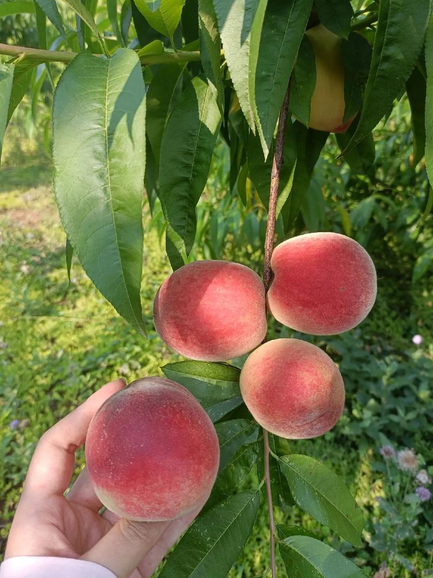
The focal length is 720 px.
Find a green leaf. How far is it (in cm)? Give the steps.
Position in the image: (103, 171)
Opposite edges: (92, 55), (136, 328)
Apparent size = √((136 - 92)² + (328 - 55)²) = 277 px
Real size ≈ 13.2 cm
Distance = focal length × real size / apparent size = 720 × 13.2 / 277 = 34.3 cm
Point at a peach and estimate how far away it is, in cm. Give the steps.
Position in the image: (152, 451)
Opposite edges: (151, 377), (153, 520)
Apparent size = √((153 - 151)² + (520 - 377)²) = 143 px
Real size ≈ 8.2 cm
Distance = focal length × real size / apparent size = 720 × 8.2 / 143 = 41.3 cm
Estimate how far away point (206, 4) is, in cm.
36.4
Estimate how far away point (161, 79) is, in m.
0.48
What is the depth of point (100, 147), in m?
0.35
